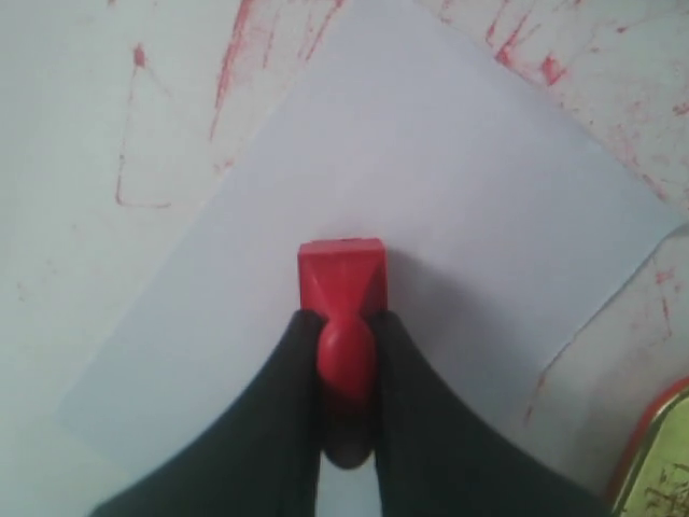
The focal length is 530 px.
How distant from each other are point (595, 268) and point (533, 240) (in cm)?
1.8

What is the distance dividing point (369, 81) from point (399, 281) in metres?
0.05

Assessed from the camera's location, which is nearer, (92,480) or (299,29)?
(299,29)

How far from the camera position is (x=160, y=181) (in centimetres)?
14.2

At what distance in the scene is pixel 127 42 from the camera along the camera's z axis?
13.7 cm

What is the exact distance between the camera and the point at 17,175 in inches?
5.63

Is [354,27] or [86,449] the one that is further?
[86,449]

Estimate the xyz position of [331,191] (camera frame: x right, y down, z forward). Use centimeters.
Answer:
(-0.4, -1.2, 14.1)

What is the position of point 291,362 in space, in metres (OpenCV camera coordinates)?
(-0.009, 0.022, 0.094)

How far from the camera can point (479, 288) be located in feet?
0.47

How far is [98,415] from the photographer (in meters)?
0.15

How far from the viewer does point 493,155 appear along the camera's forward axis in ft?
0.45

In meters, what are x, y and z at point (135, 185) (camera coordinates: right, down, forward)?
(-0.056, -0.014, 0.142)

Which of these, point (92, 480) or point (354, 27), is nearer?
point (354, 27)

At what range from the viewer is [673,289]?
14.2 centimetres

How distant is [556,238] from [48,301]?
139 millimetres

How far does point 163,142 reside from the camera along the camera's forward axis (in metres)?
0.14

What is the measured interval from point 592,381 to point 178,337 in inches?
4.52

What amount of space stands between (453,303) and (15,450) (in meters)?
0.13

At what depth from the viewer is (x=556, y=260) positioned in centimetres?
14.2

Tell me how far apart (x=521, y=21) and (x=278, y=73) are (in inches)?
2.45
